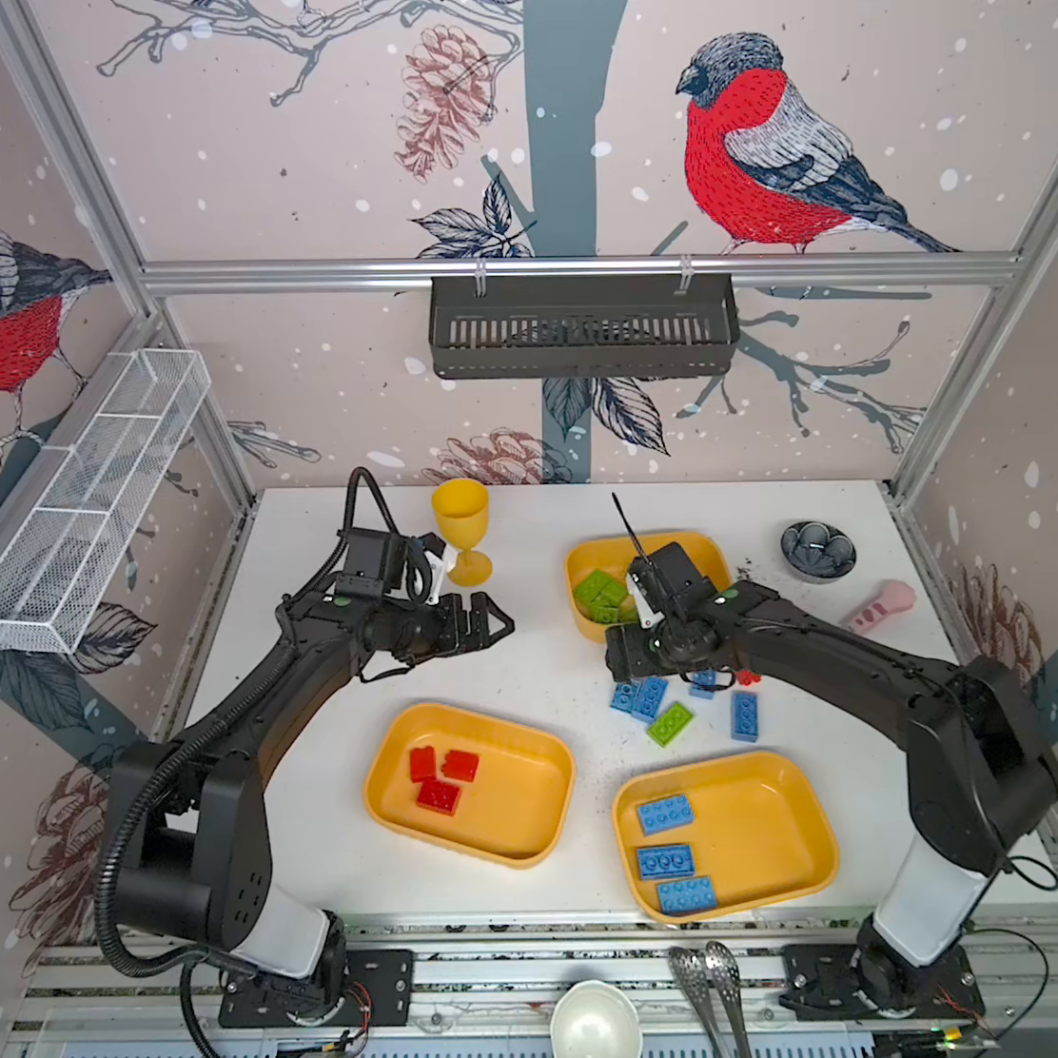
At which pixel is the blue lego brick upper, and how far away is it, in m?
(678, 859), 0.814 m
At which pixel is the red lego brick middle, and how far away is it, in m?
(460, 765), 0.902 m
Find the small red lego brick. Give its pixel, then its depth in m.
(421, 761), 0.910 m
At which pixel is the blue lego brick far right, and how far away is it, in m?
(744, 704), 0.946 m
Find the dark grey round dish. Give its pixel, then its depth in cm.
(813, 548), 113.1 cm
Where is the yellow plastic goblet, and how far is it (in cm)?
(463, 502), 103.5 cm
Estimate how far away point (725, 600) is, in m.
0.67
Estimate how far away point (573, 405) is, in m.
1.18
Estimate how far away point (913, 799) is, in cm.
51.3
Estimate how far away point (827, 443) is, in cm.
123.9
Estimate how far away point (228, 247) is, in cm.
95.6
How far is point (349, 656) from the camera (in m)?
0.62
